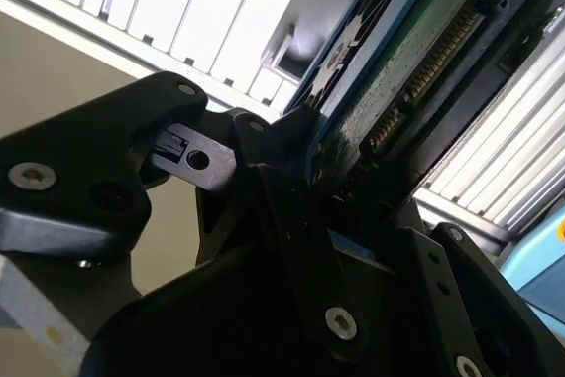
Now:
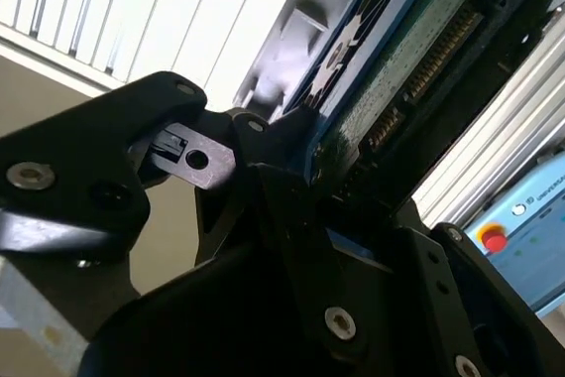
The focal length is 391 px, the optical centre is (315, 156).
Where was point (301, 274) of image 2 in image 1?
on the gripper
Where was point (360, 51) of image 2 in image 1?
moved
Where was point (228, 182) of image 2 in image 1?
on the gripper
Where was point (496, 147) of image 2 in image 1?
out of view
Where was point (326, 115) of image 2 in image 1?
moved
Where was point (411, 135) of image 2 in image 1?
moved
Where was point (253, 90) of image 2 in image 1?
[288, 41]
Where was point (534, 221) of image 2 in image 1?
out of view
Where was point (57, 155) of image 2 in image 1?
on the gripper
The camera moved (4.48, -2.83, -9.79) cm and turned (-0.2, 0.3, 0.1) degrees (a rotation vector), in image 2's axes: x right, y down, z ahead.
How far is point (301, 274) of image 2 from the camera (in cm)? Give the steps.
Same point in image 1: it moves with the camera, so can't triangulate
Depth by eye ≈ 6.8 cm
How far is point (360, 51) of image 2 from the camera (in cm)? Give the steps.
Same point in image 1: it moved, so can't triangulate
Depth by eye ≈ 13.3 cm
